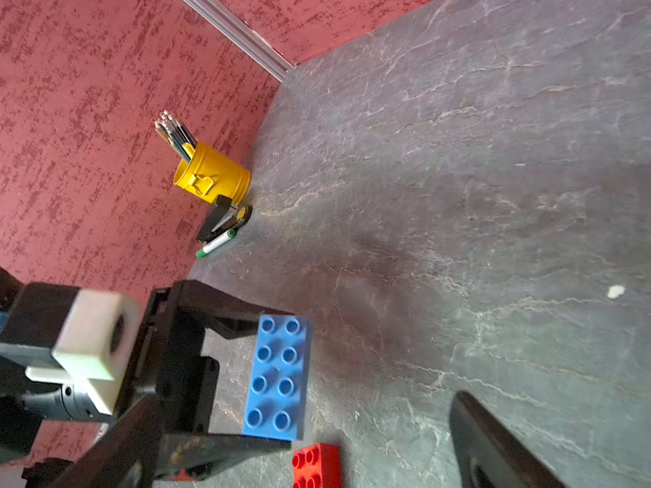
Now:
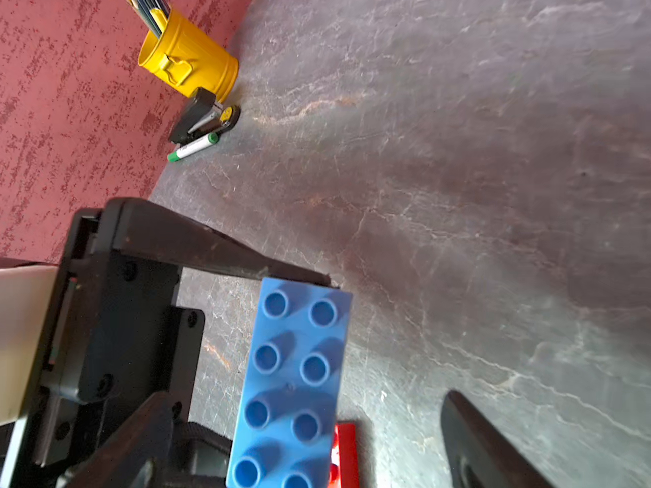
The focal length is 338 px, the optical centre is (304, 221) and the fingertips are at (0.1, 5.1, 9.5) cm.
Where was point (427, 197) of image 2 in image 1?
[380, 252]
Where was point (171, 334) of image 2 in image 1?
[198, 376]
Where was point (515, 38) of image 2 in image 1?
[426, 134]
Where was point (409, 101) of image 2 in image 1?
[366, 185]
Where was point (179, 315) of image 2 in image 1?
[204, 362]
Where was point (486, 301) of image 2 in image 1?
[420, 321]
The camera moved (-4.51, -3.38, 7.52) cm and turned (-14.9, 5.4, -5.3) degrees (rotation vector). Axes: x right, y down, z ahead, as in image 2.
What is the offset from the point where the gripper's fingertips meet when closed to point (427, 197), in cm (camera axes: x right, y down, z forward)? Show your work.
In image 1: (380, 252)
Lens distortion: small
With the camera's turn undone = (380, 252) rotated by (14.9, -5.4, 5.3) degrees = (348, 169)
Shift in x = 348 − 427 = -79 px
Pixels from centre = 348 − 304 = 44 px
Depth = (focal length × move right − pixels from centre × move ahead) / shift = (338 × (-4.51) − 44 × 7.52) / (-79) = (-1524.38 − 330.88) / (-79) = -1855.26 / (-79) = 23.5 cm
Right of the camera ≈ 8.6 cm
Down from the camera ≈ -1.5 cm
From the fingertips = (right, down, depth) − fingertips = (8.6, -1.5, 23.5) − (0.1, 5.1, 9.5) = (8.5, -6.6, 14.0) cm
If I closed now, would that point be between the fingertips? no
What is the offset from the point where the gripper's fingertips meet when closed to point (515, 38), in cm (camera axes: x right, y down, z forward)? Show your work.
In image 1: (426, 134)
Lens distortion: small
With the camera's turn undone = (426, 134) rotated by (14.9, -5.4, 5.3) degrees = (414, 48)
Shift in x = 414 − 515 = -101 px
Pixels from centre = 414 − 304 = 110 px
Depth = (focal length × move right − pixels from centre × move ahead) / shift = (338 × (-4.51) − 110 × 7.52) / (-101) = (-1524.38 − 827.2) / (-101) = -2351.58 / (-101) = 23.3 cm
Right of the camera ≈ 14.6 cm
Down from the camera ≈ -11.8 cm
From the fingertips = (right, down, depth) − fingertips = (14.6, -11.8, 23.3) − (0.1, 5.1, 9.5) = (14.5, -16.9, 13.8) cm
If I closed now, would that point be between the fingertips? no
